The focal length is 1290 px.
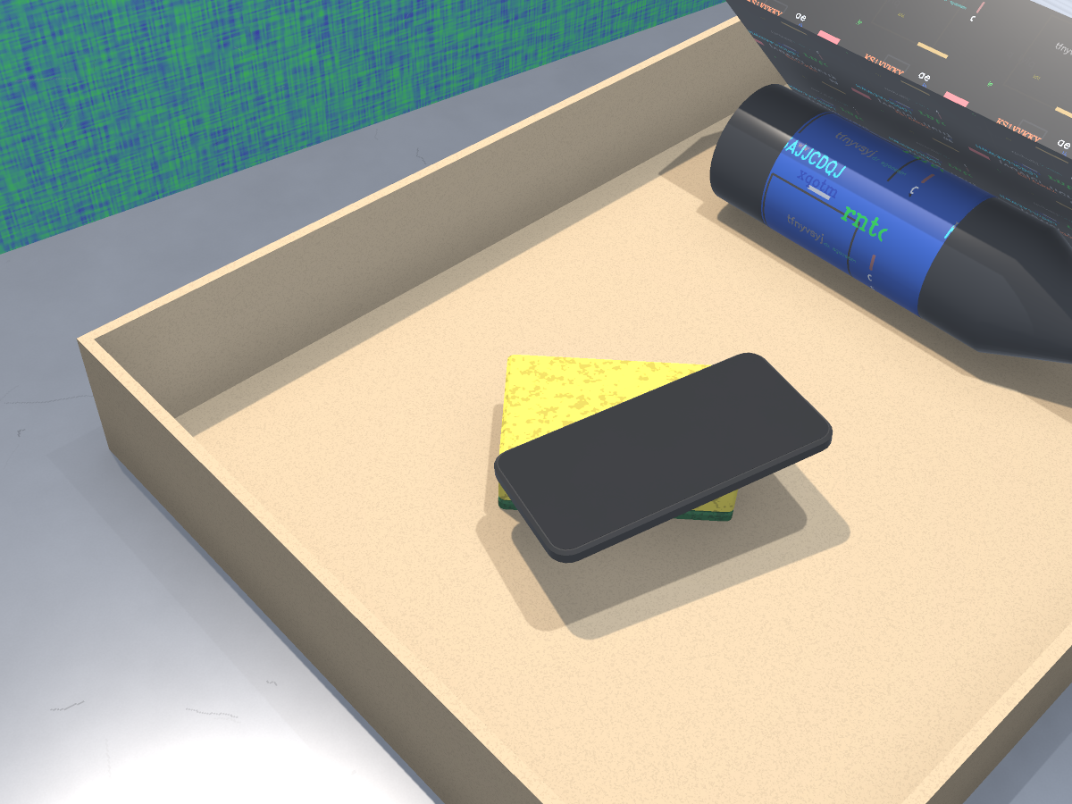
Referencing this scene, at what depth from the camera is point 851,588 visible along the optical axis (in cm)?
59.5

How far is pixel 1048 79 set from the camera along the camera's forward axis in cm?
60.8

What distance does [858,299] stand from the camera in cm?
74.2

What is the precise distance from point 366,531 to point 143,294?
0.223 meters

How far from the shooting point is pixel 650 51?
3.077 feet

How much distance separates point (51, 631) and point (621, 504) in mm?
257

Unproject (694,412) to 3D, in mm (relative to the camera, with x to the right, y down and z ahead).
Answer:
(74, 5, 600)

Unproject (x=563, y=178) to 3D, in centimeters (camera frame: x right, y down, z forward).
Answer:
(1.7, -13.6, 78.0)

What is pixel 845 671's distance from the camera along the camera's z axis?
563 mm

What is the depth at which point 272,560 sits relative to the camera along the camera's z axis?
0.532m

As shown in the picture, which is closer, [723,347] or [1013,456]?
[1013,456]

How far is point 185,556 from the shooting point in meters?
0.599

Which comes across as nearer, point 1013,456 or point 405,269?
point 1013,456

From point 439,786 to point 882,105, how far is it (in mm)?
447

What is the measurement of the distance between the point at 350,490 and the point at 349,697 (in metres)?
0.118

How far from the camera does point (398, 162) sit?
0.829 m

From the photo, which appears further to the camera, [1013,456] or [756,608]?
[1013,456]
